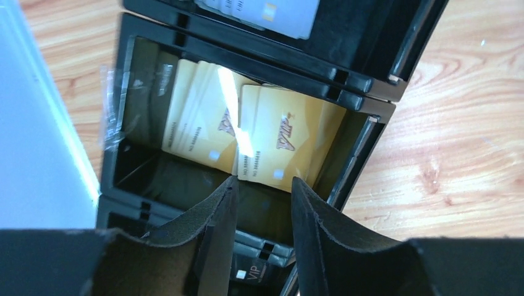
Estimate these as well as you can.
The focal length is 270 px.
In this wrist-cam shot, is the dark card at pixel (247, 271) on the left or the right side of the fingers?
left
